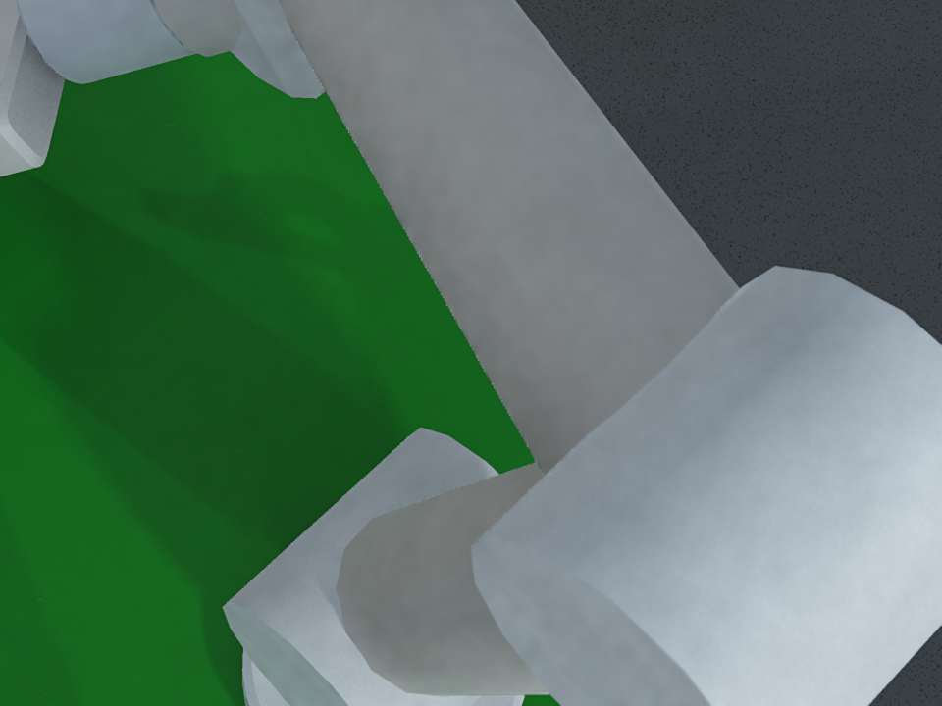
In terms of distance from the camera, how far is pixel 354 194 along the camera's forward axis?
3.306 ft

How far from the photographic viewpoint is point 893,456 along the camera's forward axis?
0.469 m

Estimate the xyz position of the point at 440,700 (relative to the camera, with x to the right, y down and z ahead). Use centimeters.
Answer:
(-1.2, 13.2, 76.2)

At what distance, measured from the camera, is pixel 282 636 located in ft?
2.443

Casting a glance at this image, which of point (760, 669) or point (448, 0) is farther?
point (448, 0)

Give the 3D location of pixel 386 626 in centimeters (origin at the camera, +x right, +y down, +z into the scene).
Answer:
(-2.9, 9.5, 69.4)

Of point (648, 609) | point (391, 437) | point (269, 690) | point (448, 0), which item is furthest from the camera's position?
point (391, 437)

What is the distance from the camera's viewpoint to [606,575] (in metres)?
0.452

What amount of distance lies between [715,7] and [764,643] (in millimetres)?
1634

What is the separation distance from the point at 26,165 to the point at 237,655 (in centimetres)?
24.6

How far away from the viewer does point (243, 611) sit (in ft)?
2.513

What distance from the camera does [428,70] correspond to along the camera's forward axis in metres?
0.639

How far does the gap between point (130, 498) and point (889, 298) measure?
113.4cm

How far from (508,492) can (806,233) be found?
1.381m

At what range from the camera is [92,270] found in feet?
3.205

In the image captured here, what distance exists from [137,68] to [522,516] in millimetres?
421

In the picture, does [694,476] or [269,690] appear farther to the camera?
[269,690]

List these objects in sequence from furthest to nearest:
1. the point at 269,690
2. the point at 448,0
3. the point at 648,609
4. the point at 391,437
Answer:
1. the point at 391,437
2. the point at 269,690
3. the point at 448,0
4. the point at 648,609

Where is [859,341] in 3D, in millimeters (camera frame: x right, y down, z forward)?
(93, -3, 480)

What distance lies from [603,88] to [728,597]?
1.555m

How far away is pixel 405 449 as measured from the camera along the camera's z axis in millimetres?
799

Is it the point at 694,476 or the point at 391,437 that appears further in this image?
the point at 391,437

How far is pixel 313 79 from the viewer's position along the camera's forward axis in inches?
30.76
